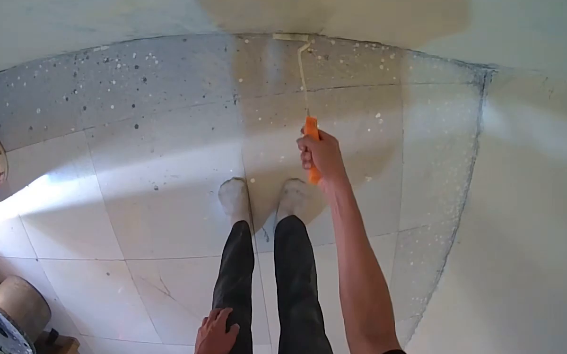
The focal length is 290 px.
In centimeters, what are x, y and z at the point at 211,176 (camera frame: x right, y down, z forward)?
(-26.0, -0.3, 102.6)

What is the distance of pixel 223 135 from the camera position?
38.61 inches

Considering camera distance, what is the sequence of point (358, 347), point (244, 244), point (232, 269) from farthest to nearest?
point (244, 244), point (232, 269), point (358, 347)

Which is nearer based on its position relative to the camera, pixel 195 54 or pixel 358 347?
pixel 358 347

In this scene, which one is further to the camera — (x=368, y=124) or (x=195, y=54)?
(x=368, y=124)

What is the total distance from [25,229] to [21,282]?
0.413 metres

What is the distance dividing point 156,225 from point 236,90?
60.9 centimetres

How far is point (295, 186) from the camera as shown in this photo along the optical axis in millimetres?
1046

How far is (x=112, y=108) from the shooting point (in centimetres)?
90.6

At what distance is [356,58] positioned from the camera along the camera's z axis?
0.921m

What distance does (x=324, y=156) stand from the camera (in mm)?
506

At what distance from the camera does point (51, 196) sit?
1.000 metres

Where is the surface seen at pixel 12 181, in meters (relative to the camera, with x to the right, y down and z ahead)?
(-1.293, 0.019, 0.947)

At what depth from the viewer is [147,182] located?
3.308 feet

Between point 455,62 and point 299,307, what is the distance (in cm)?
105.6

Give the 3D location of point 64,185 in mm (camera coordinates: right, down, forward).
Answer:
(-937, 35, 995)

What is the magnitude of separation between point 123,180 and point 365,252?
0.943 metres

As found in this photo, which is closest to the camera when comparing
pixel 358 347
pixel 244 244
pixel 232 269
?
pixel 358 347

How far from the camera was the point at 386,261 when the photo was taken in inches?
48.92

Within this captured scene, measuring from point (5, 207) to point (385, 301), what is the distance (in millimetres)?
1687

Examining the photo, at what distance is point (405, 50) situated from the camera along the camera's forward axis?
924mm

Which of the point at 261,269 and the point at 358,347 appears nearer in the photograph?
the point at 358,347

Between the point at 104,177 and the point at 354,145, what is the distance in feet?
3.186
